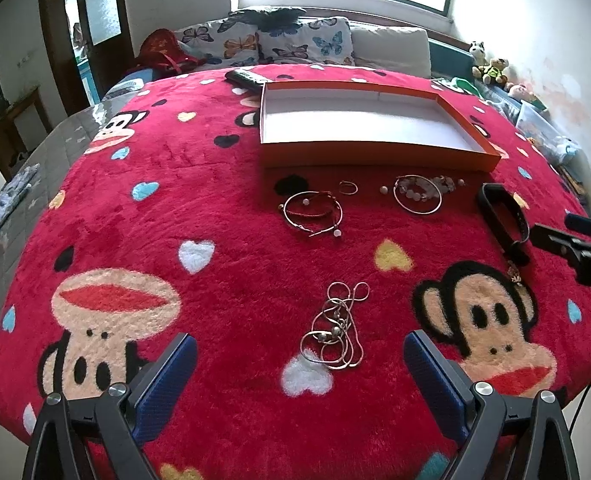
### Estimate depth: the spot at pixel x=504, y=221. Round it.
22 centimeters

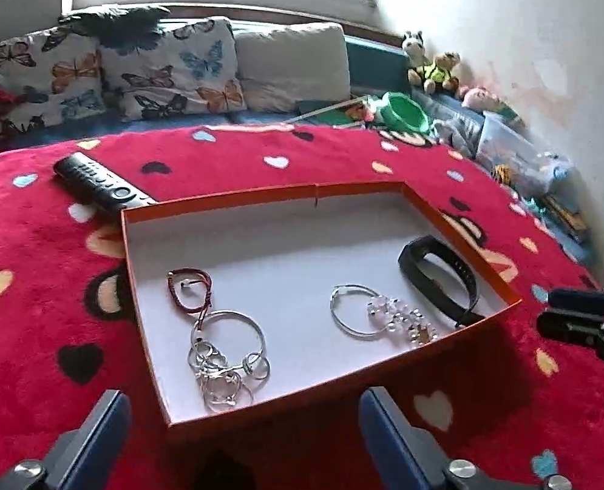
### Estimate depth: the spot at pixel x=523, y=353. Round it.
29 centimeters

